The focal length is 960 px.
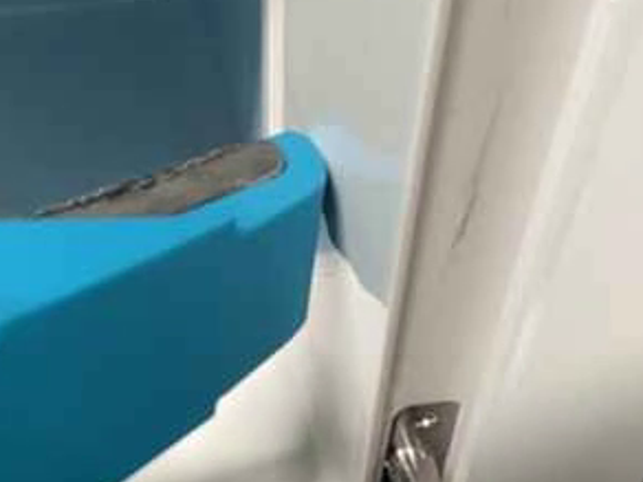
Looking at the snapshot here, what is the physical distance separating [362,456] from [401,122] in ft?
0.248

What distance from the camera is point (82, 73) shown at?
302mm

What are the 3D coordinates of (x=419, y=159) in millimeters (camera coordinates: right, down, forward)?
(12, -10, 120)

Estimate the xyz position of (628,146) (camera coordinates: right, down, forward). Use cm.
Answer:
(3.1, -1.0, 10.3)

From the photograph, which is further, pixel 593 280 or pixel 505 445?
pixel 505 445

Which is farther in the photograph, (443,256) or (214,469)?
(214,469)

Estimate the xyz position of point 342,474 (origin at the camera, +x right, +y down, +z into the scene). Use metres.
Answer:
(0.004, 0.047, 0.191)

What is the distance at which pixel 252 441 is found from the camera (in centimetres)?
21.3

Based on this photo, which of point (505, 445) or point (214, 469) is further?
point (214, 469)

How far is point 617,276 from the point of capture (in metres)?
0.111

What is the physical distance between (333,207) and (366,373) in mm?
30

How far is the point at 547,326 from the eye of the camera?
0.126 m

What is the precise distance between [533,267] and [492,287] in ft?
0.039

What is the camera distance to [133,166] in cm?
27.3

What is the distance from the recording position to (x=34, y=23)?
320 millimetres

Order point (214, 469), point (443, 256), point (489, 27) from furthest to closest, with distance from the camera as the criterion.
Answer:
point (214, 469) → point (443, 256) → point (489, 27)

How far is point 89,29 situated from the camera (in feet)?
1.040

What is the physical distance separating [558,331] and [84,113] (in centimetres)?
19.9

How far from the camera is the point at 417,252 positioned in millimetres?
134

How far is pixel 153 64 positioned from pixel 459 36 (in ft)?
0.688

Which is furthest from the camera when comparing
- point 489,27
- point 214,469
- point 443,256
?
point 214,469

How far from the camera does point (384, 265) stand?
141 millimetres
